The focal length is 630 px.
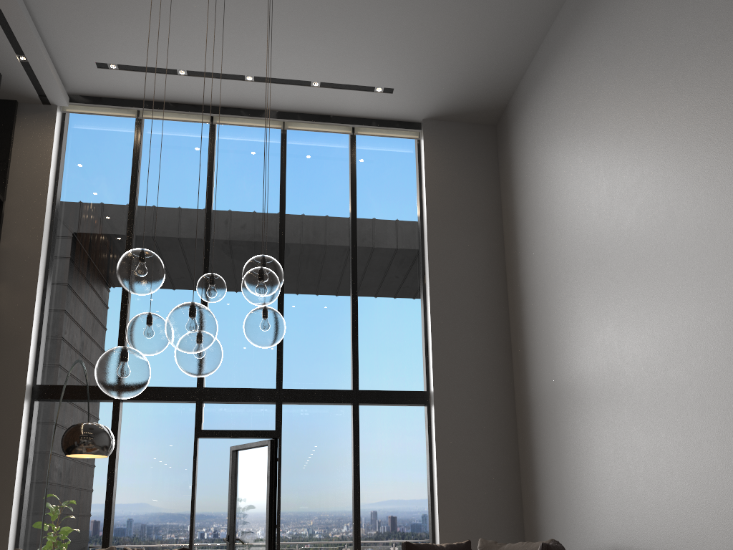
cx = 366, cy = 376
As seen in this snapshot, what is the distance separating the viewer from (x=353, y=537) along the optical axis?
6705 mm

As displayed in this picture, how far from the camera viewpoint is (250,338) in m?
3.48

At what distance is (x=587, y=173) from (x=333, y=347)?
324cm

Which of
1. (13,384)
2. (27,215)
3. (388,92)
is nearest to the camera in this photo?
(13,384)

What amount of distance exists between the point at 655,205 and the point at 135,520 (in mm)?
5631

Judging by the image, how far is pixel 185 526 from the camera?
6580mm

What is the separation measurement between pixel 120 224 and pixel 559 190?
4851 millimetres

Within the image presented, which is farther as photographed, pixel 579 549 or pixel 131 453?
pixel 131 453

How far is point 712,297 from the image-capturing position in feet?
13.0

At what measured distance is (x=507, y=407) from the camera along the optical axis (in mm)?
7120

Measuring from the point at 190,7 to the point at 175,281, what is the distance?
2.76 m

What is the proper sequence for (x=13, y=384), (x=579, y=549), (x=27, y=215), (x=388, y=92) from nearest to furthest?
(x=579, y=549) → (x=13, y=384) → (x=27, y=215) → (x=388, y=92)

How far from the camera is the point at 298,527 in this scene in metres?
6.75

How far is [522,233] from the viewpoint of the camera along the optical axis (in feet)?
23.1

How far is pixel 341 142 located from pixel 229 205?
1.66m

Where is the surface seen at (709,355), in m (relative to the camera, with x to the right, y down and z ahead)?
(2.17, -0.14, 3.96)

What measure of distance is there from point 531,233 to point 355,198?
2.19m

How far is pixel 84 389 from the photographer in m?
6.65

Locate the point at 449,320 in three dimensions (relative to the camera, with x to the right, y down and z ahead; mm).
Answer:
(967, -655, 7262)

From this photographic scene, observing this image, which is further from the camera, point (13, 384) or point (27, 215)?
point (27, 215)

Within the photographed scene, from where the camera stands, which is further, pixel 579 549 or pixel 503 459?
pixel 503 459

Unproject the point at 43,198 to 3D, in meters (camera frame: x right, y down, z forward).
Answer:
(-3.55, -1.97, 6.89)

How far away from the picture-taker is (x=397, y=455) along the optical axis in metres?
7.08
